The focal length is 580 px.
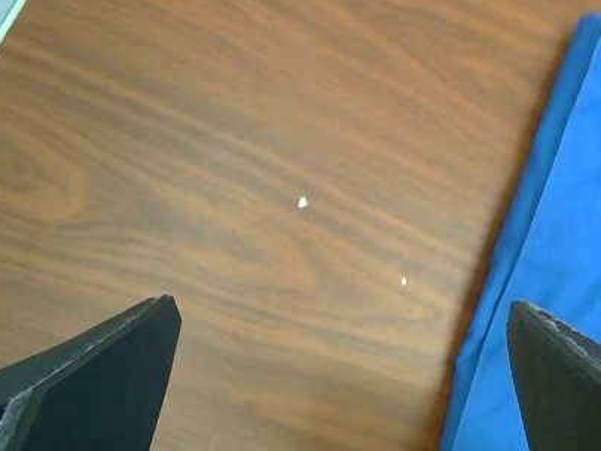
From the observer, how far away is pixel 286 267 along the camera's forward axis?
1.278ft

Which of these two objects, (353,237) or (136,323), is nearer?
(136,323)

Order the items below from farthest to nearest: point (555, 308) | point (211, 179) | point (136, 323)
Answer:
point (211, 179) → point (555, 308) → point (136, 323)

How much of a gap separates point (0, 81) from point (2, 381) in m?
0.35

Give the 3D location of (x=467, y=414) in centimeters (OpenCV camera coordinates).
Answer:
(10.5, 11.9, 35.5)

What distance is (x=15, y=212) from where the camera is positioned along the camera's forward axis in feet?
1.27

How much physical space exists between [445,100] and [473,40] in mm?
53

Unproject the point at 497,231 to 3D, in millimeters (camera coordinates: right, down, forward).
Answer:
(140, 4, 400)

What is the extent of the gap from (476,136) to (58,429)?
366 mm

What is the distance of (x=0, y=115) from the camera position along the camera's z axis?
1.294ft

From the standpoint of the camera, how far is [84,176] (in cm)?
39.2

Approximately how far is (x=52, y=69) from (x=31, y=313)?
0.519 feet

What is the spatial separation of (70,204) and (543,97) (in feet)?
1.11

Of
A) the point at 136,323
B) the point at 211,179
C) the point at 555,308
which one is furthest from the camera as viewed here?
the point at 211,179

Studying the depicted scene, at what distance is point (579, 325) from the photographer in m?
0.35

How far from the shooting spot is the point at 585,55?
38.7cm

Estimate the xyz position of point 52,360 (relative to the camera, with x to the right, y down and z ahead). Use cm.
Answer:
(-4.2, 2.3, 10.5)

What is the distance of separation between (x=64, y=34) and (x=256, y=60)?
0.415ft

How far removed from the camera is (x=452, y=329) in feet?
1.28

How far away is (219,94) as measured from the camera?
40.3cm

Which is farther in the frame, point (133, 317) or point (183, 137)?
point (183, 137)

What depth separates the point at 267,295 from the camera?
0.39 meters
